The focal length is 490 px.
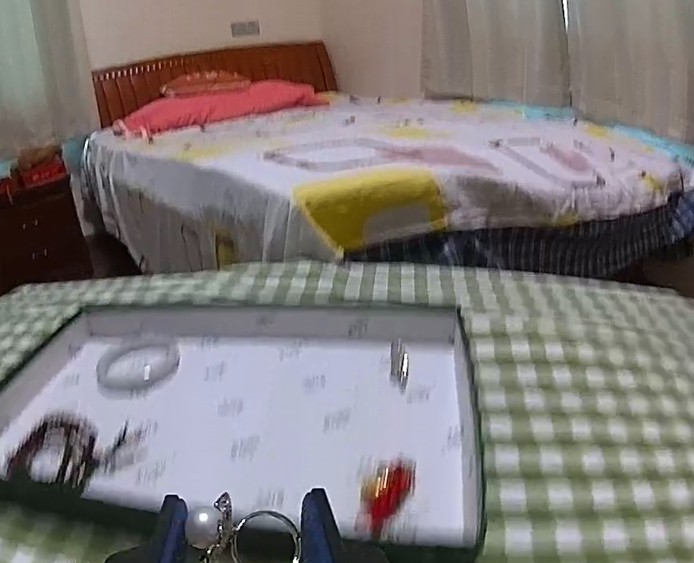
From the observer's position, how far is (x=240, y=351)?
1.230 feet

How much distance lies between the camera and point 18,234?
5.897 feet

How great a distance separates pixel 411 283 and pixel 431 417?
0.248 meters

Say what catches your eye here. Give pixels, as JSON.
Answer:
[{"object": "pearl", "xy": [248, 536]}]

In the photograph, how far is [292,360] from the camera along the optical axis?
14.22 inches

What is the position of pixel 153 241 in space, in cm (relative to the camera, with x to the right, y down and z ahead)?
(-49.4, -11.8, 120.8)

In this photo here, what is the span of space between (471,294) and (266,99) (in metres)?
1.895

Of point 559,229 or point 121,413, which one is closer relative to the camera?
point 121,413

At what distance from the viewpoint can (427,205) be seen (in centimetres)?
65.9

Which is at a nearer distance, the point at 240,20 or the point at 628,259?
the point at 628,259

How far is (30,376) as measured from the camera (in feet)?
1.063

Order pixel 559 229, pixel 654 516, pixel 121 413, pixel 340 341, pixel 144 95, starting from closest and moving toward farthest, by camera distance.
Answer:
pixel 654 516
pixel 121 413
pixel 340 341
pixel 559 229
pixel 144 95

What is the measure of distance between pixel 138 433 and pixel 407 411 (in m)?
0.176

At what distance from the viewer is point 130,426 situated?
0.295m

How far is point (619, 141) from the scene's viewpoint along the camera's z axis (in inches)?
50.83

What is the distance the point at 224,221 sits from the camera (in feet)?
2.449

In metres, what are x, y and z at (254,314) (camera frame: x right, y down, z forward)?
(-0.073, 0.026, 0.385)

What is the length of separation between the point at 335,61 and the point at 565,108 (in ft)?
5.073
